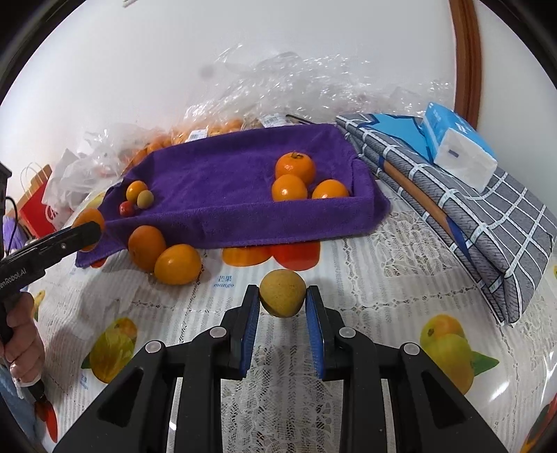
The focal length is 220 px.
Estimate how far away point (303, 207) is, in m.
0.159
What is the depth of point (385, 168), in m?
0.212
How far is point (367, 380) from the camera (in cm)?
5.0
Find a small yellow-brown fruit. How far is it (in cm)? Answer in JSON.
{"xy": [283, 293], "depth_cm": 10.5}
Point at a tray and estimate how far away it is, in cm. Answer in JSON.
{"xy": [244, 167], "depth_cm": 28.1}
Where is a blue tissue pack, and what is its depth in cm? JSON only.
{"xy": [456, 146], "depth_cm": 17.3}
